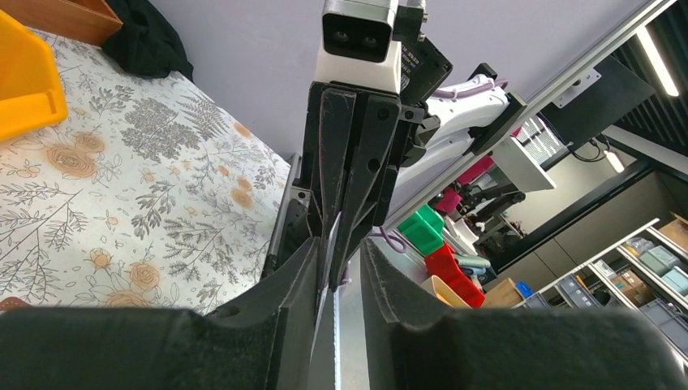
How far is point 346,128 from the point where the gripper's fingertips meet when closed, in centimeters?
9.5

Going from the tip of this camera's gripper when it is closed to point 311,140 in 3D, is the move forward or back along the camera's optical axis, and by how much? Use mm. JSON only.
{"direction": "forward", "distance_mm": 101}

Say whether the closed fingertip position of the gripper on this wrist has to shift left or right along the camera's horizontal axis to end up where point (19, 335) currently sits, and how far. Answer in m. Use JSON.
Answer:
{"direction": "left", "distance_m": 0.027}

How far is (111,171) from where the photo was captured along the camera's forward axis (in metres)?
0.374

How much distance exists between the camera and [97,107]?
0.424m

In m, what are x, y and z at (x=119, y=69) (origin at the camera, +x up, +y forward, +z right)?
(0.193, 0.516, -0.338)

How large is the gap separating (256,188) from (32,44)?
32.7 centimetres

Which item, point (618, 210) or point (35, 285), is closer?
point (35, 285)

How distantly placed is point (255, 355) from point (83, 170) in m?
0.395

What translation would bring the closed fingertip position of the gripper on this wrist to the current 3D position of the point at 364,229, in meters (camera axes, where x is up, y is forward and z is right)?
(-0.005, 0.115, 0.016)

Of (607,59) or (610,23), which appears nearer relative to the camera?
(610,23)

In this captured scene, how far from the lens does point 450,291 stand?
826 millimetres

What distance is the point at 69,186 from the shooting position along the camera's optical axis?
323 mm

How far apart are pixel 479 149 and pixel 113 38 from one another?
57.5 centimetres

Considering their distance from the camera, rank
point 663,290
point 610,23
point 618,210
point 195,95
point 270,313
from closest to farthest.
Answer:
point 270,313 < point 195,95 < point 610,23 < point 663,290 < point 618,210

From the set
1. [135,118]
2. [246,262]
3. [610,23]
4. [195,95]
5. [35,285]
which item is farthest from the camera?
[610,23]

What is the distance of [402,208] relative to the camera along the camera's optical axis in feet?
2.953

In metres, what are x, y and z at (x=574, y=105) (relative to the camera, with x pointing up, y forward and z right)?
(0.239, 0.883, 0.586)

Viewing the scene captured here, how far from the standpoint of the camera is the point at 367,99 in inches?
8.73

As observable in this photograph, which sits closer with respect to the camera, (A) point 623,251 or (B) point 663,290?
(B) point 663,290

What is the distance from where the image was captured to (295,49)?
0.720 metres

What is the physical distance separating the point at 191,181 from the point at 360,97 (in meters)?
0.326

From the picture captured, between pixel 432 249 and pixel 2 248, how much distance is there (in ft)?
3.060

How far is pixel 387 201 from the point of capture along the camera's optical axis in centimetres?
26.5

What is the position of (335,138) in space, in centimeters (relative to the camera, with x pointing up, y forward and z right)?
(3.8, 22.1, -0.7)

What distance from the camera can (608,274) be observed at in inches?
137.59

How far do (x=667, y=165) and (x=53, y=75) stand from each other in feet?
17.568
